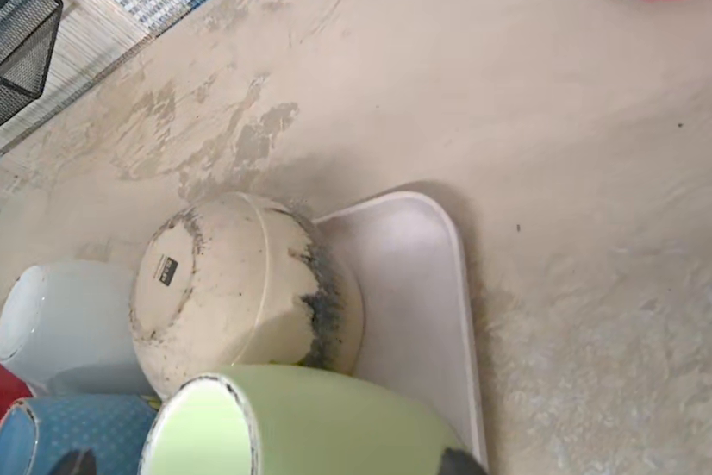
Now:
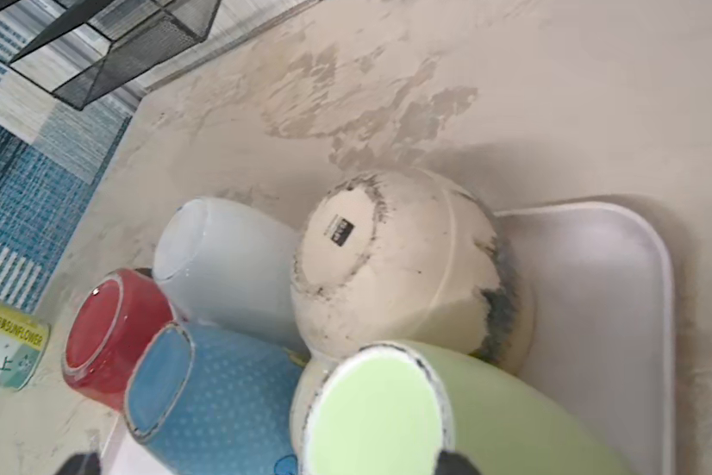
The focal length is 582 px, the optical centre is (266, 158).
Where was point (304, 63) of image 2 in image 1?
[147, 102]
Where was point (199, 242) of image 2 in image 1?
[38, 311]
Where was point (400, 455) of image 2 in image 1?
out of view
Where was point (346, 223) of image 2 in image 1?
[171, 262]
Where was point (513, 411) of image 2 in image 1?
[323, 410]
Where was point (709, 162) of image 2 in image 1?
[480, 138]
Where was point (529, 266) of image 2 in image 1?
[351, 264]
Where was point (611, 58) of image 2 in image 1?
[399, 58]
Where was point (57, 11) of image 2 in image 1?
out of view
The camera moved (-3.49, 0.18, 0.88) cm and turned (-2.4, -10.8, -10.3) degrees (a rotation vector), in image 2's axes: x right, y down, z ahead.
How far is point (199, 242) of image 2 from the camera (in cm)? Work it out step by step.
Same point in image 1: (38, 311)
Lens distortion: small, but non-square pixels can throw off triangulation
Depth by eye ≈ 31.9 cm
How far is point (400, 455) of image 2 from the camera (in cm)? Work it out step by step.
Same point in image 1: out of view, so can't triangulate
Depth by eye ≈ 16.6 cm
